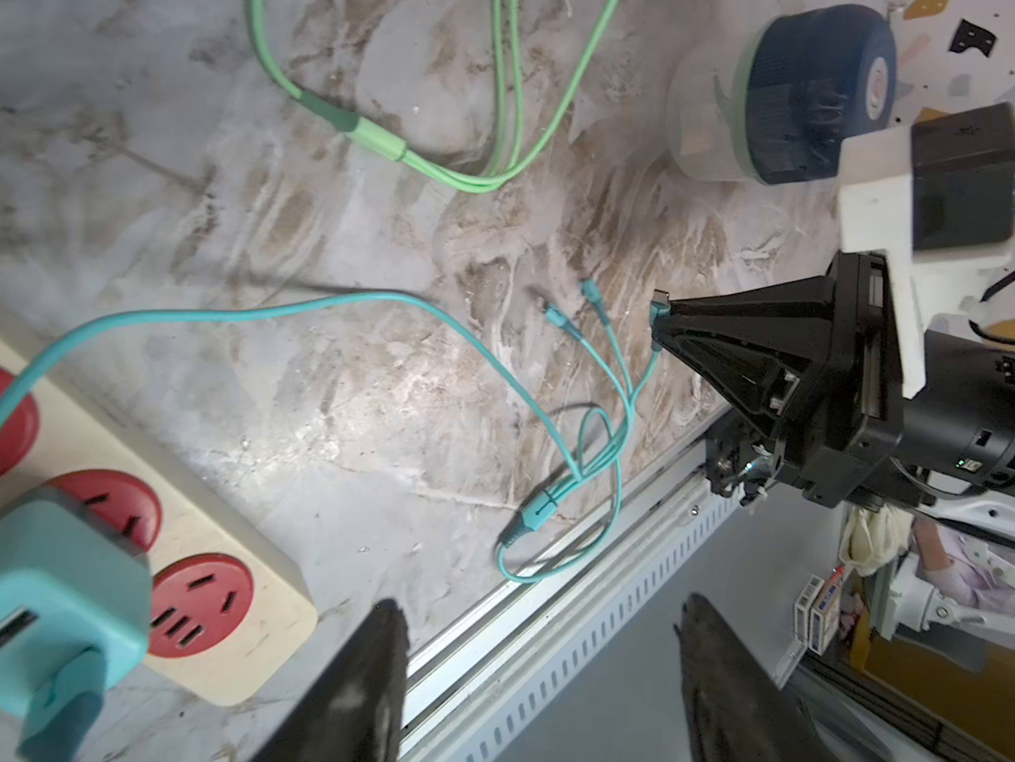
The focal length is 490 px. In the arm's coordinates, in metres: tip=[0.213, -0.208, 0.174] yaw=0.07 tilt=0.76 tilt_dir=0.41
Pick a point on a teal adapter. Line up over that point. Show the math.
Teal adapter: pixel (32, 593)
Spot straight below the gripper: (299, 399)
Gap right in the image ~ -0.078 m
Gap up in the image ~ -0.006 m
Image right, in the arm's axes = (cos(yaw), sin(yaw)) = (cos(0.07), sin(0.07)) = (0.998, 0.070)
Image up, in the arm's axes = (-sin(yaw), cos(yaw)) = (-0.070, 0.998)
Move = gap right * image right + gap up * image up = -0.078 * (0.998, 0.070) + (-0.006) * (-0.070, 0.998) = (-0.077, -0.011) m
Goal = tip + move = (0.213, -0.208) + (-0.077, -0.011) = (0.136, -0.219) m
Distance to move = sqrt((-0.077)**2 + (-0.011)**2) = 0.078 m
Lined up before the move (within 0.02 m)? 0.078 >= 0.02, so no
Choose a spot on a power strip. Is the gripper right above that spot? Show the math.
Power strip: pixel (221, 630)
Spot straight below the gripper: (299, 399)
Gap right in the image ~ -0.042 m
Gap up in the image ~ -0.067 m
Image right, in the arm's axes = (cos(yaw), sin(yaw)) = (cos(0.07), sin(0.07)) = (0.998, 0.070)
Image up, in the arm's axes = (-sin(yaw), cos(yaw)) = (-0.070, 0.998)
Move = gap right * image right + gap up * image up = -0.042 * (0.998, 0.070) + (-0.067) * (-0.070, 0.998) = (-0.037, -0.070) m
Goal = tip + move = (0.213, -0.208) + (-0.037, -0.070) = (0.176, -0.278) m
Distance to move = sqrt((-0.037)**2 + (-0.070)**2) = 0.079 m
Lined up (within 0.02 m)? 0.079 >= 0.02, so no
